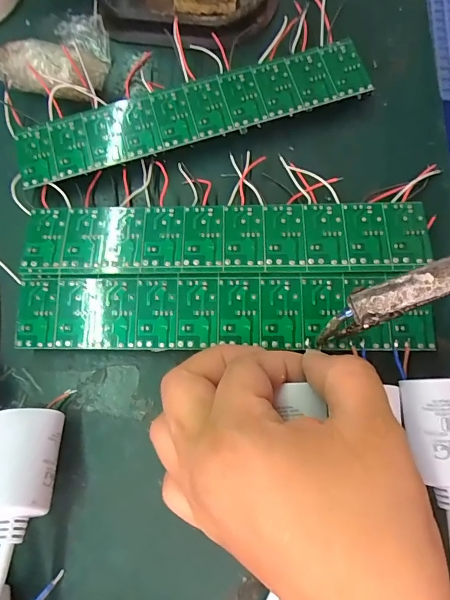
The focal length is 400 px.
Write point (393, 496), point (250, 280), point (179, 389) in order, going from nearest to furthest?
point (393, 496) < point (179, 389) < point (250, 280)

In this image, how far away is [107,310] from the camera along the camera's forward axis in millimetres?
198

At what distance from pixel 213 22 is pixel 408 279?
19.9cm

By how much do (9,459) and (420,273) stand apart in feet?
0.60

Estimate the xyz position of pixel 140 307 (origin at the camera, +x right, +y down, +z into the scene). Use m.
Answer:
(-0.042, 0.004, 0.196)

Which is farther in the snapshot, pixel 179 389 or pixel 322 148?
pixel 322 148

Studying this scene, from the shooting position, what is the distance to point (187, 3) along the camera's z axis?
0.24m

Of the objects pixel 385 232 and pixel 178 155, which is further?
pixel 178 155

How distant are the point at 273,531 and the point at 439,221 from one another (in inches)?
6.63

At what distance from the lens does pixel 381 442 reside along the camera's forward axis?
0.13m

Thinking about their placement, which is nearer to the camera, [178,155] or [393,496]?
[393,496]

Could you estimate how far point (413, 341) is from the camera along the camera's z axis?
0.605 feet

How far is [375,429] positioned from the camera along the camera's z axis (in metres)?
0.13

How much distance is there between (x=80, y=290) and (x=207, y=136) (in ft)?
0.36

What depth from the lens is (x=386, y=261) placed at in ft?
0.63

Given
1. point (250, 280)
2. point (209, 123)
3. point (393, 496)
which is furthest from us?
point (209, 123)

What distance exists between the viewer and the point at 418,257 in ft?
0.63

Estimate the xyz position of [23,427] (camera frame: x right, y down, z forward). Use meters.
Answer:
(-0.088, 0.056, 0.174)

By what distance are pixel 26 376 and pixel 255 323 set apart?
0.395 feet

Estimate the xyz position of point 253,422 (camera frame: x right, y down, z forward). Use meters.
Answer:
(0.009, 0.040, 0.130)

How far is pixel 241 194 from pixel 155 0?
0.14 metres

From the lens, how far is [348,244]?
195 millimetres

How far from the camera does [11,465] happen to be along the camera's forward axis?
16.4cm
